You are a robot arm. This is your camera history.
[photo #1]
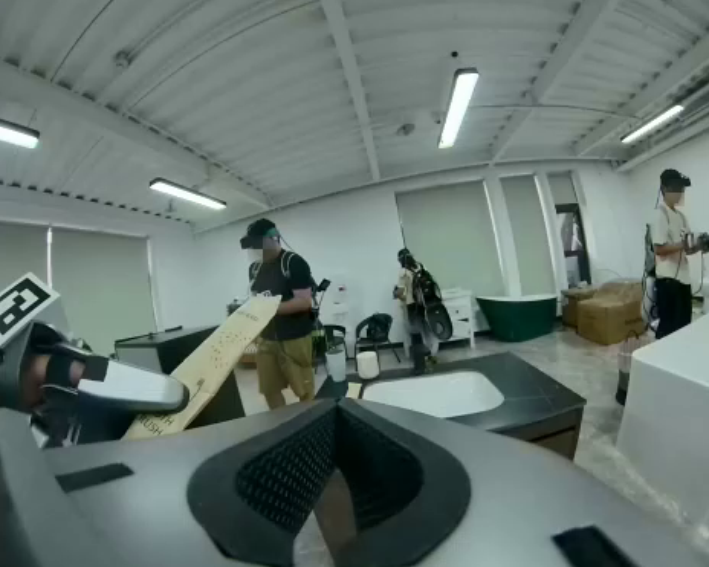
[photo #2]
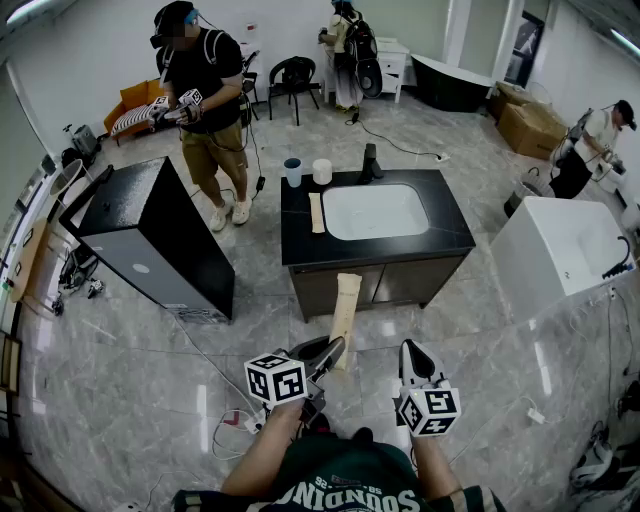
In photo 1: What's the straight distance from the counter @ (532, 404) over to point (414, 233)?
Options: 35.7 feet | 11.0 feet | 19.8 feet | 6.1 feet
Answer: 11.0 feet
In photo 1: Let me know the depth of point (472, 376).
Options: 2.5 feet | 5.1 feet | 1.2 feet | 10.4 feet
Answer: 2.5 feet
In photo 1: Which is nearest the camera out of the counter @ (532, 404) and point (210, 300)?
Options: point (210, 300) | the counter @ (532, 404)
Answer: the counter @ (532, 404)
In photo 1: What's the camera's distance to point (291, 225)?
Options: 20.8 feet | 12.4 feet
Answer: 12.4 feet
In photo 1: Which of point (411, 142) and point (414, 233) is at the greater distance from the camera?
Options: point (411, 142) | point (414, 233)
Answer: point (414, 233)
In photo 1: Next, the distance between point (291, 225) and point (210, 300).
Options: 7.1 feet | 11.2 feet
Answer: 7.1 feet
